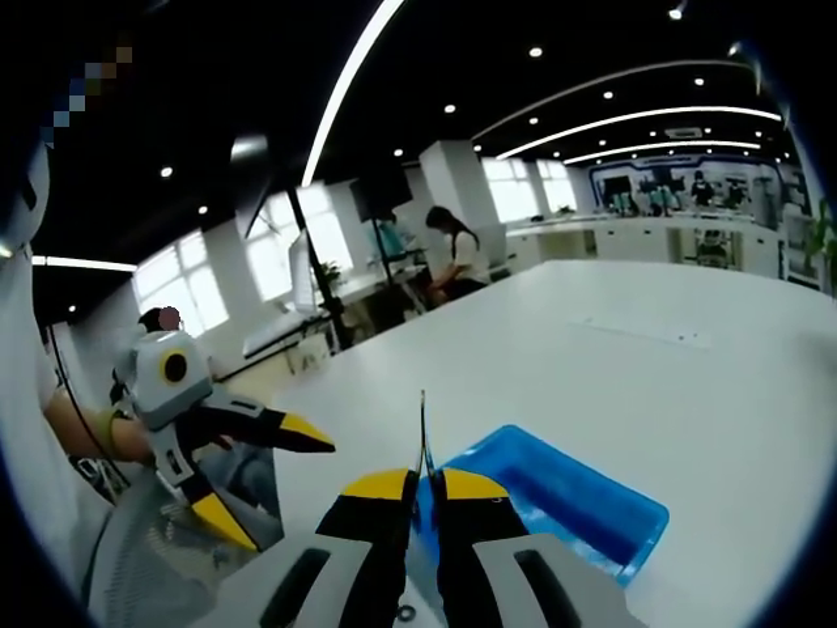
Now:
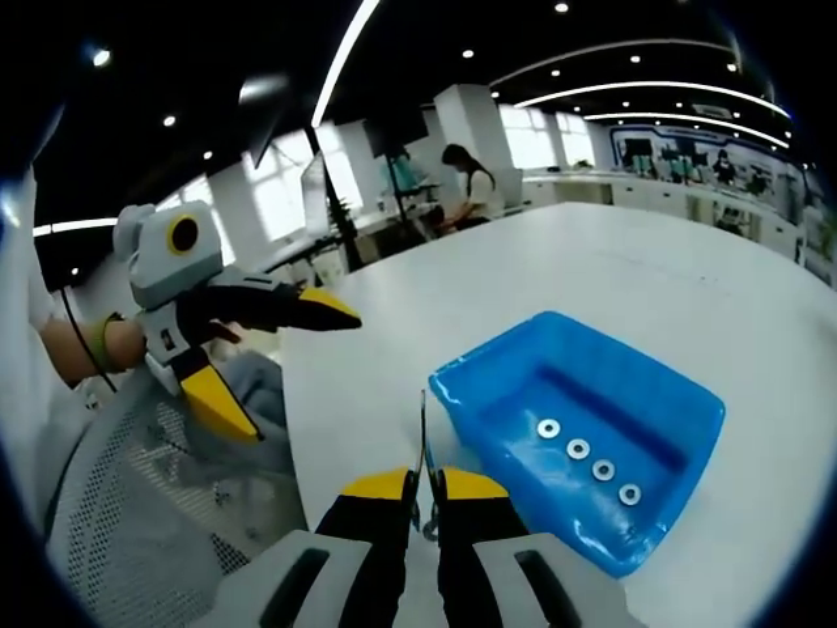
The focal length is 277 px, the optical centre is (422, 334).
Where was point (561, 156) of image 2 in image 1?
[544, 204]
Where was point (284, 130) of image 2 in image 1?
[277, 188]
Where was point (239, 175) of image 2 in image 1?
[234, 233]
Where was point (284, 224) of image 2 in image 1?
[276, 286]
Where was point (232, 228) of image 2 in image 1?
[226, 286]
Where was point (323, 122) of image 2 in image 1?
[314, 181]
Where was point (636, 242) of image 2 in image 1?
[615, 305]
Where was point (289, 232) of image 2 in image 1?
[281, 293]
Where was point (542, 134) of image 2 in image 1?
[524, 183]
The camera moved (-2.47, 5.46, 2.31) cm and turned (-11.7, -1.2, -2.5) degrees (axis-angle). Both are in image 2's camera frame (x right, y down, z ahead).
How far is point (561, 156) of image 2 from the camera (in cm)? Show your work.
Same point in image 1: (544, 204)
Lens distortion: too large to triangulate
Depth: about 443.3 cm
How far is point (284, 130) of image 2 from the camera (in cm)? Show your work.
Same point in image 1: (277, 188)
Lens distortion: too large to triangulate
Depth: about 285.3 cm
